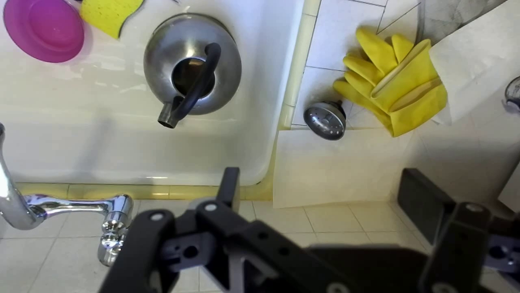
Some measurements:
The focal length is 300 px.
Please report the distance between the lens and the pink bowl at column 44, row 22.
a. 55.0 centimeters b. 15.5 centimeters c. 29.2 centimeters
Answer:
a
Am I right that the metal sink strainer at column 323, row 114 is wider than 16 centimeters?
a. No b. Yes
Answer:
a
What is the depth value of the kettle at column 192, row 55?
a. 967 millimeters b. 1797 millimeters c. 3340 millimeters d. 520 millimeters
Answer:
d
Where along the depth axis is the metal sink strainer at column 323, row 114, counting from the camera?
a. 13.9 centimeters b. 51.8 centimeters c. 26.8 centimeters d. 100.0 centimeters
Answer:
b
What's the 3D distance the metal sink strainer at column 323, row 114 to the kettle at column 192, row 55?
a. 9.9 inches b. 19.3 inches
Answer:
a
